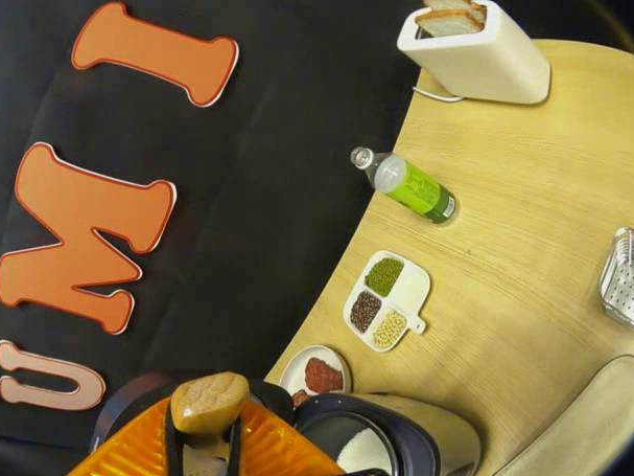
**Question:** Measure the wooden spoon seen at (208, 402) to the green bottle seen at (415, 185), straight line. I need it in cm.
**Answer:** 43.1

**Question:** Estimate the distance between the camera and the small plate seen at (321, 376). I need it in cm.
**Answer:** 62.6

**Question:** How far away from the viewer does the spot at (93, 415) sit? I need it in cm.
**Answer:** 65.6

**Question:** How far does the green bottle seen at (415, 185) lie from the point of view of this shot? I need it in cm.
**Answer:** 46.4

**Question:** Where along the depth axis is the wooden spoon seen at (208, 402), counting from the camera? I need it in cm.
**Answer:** 10.4

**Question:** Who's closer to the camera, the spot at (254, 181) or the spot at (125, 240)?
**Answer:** spot at (125, 240)

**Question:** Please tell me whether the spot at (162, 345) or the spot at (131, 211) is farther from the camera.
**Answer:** spot at (162, 345)

